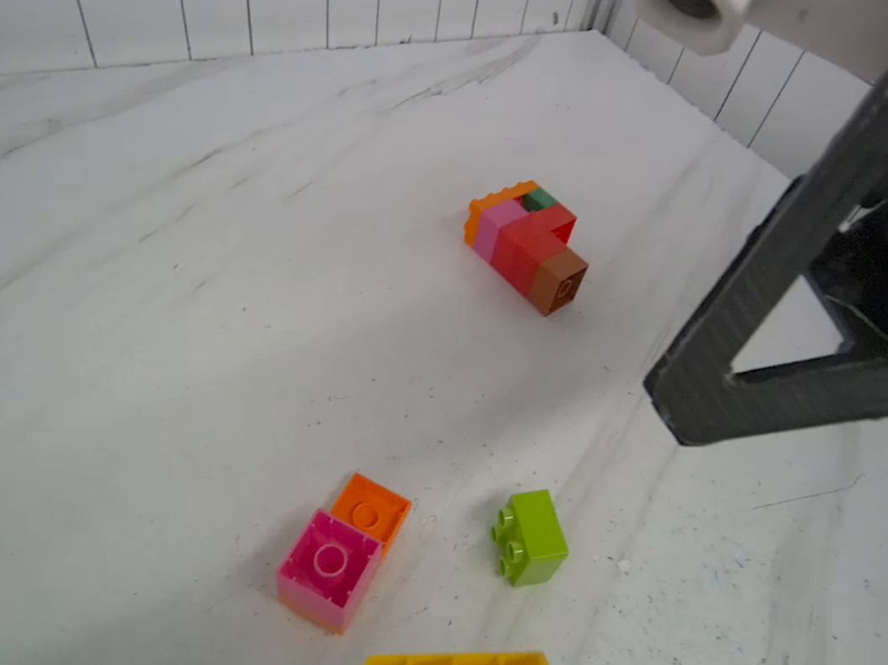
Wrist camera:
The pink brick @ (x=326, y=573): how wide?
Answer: I'd put it at 0.034 metres.
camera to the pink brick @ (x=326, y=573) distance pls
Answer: 0.221 metres or so.
